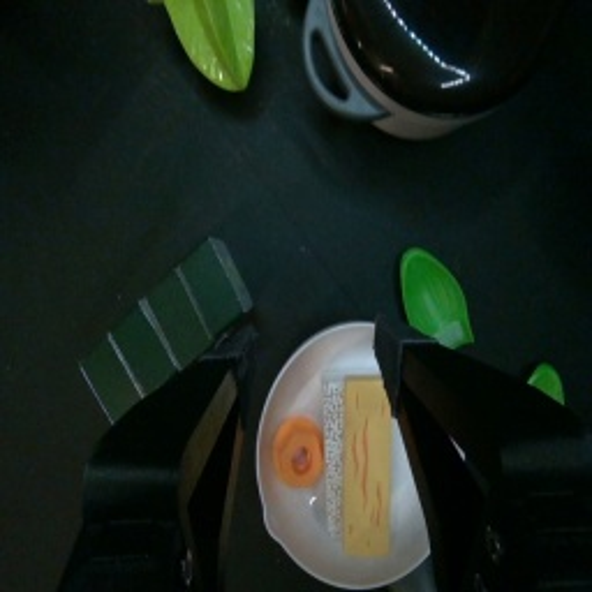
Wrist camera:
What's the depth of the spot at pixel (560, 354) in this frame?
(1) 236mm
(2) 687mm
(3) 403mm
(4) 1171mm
1
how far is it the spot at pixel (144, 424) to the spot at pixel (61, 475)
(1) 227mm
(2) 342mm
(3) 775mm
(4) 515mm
1
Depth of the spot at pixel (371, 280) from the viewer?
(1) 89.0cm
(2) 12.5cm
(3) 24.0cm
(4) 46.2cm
3
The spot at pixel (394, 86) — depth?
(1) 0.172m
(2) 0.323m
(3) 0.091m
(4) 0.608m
1
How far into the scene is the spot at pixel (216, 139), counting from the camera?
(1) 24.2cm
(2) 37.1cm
1
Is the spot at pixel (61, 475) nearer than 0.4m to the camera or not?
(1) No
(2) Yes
2
